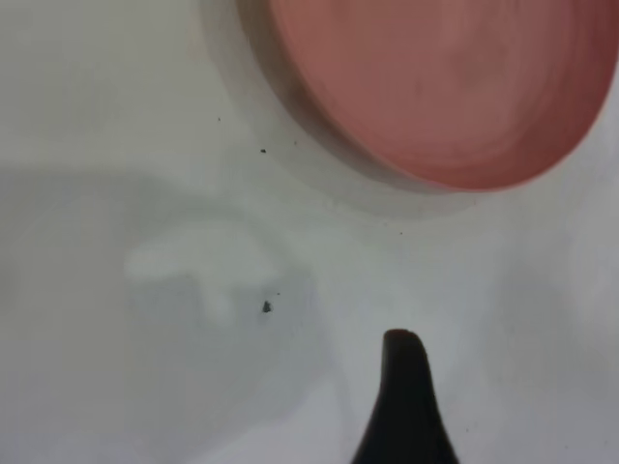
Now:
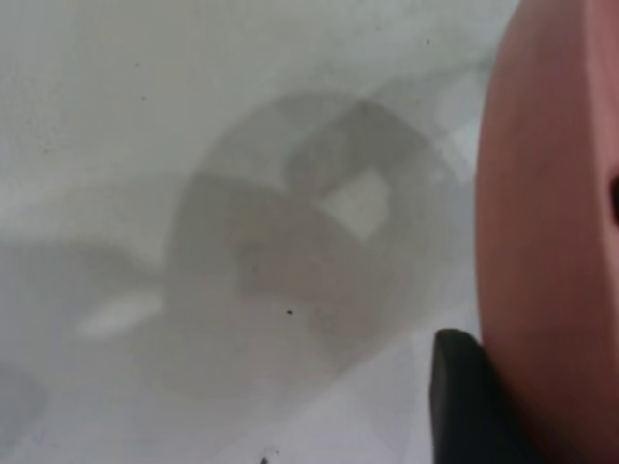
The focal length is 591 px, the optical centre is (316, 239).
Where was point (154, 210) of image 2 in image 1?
[83, 60]
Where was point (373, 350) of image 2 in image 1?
[364, 178]
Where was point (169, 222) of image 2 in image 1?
[105, 72]
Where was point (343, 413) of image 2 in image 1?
[343, 247]
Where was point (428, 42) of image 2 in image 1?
out of view
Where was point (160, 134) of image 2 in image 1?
out of view
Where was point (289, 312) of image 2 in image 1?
[264, 152]
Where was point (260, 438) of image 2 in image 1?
[259, 284]
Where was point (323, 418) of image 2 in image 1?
[322, 255]
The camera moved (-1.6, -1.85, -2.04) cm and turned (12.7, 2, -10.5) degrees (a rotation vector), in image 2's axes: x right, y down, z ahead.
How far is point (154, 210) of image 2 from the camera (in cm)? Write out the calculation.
Same point in image 1: (83, 60)
Lens distortion: small
With the camera's turn undone = (83, 60) rotated by (-12.7, -2, 10.5) degrees = (95, 155)
Disparity in x = 95 - 154 = -59 px
Pixels from centre = 95 - 316 = -221 px
Depth = (focal length * move right - pixels from centre * move ahead) / disparity = (591 * (-1.6) - (-221) * (-2.04)) / (-59) = (-945.6 - 450.84) / (-59) = -1396.44 / (-59) = 23.7 cm
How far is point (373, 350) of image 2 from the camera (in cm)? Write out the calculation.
Same point in image 1: (364, 178)
Lens distortion: small
With the camera's turn undone = (364, 178) rotated by (-12.7, -2, 10.5) degrees = (342, 317)
Disparity in y = 317 - 350 = -33 px
Pixels from centre = 317 - 239 = 78 px
Depth = (focal length * move down - pixels from centre * move ahead) / disparity = (591 * (-1.85) - 78 * (-2.04)) / (-33) = (-1093.35 - (-159.12)) / (-33) = -934.23 / (-33) = 28.3 cm
